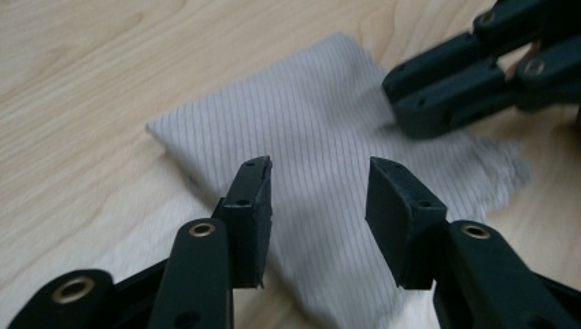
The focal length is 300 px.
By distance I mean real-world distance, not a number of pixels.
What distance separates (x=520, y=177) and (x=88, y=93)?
227 millimetres

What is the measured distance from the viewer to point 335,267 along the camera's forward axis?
0.117 m

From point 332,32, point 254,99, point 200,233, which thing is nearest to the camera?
point 200,233

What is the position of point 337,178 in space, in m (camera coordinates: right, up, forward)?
(0.021, -0.006, 0.134)

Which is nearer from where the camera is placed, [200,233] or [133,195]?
[200,233]

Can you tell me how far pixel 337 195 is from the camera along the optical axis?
12.8 centimetres

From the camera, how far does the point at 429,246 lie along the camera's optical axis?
70 millimetres

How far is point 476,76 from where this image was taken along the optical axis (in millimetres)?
108

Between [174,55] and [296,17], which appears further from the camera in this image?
[296,17]

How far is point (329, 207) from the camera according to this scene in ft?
0.420

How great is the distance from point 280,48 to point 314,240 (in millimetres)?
120

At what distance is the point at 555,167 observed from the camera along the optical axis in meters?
0.163

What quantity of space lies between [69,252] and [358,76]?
15.8 cm

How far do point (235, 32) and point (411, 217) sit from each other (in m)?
0.162

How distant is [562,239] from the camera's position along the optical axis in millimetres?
141

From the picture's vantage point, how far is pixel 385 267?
11.3 cm

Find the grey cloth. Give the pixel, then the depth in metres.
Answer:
[329,144], 0.144 metres

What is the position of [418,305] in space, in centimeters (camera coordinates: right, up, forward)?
(4.9, -5.3, 11.3)
